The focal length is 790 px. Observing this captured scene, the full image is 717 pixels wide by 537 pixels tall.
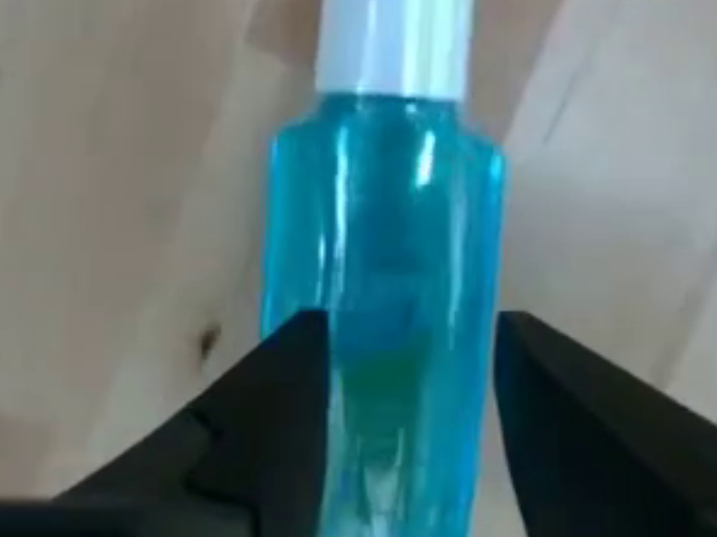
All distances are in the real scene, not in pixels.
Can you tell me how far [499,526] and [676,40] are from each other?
0.090 metres

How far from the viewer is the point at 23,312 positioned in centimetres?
13.3

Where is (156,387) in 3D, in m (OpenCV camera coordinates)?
(-0.035, 0.020, 0.137)

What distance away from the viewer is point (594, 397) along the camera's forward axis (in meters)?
0.079

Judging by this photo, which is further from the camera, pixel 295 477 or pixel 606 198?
pixel 606 198

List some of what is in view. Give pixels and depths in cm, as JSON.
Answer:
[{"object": "blue bottle", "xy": [387, 351], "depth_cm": 11.3}]

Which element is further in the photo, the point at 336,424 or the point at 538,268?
the point at 538,268

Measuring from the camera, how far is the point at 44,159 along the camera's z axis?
129 millimetres

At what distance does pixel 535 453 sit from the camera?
0.090 metres

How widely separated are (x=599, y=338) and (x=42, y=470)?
0.099m

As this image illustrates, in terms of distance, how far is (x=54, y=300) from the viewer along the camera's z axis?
13.3cm

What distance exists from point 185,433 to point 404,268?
50mm

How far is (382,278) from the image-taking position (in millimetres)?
112

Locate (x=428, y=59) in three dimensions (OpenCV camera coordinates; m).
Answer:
(0.010, -0.029, 0.109)

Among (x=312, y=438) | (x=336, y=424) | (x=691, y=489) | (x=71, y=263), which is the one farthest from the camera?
(x=71, y=263)

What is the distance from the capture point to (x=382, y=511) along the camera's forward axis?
115mm

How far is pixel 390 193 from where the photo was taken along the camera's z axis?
4.38 inches

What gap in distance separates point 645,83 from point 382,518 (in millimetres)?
83
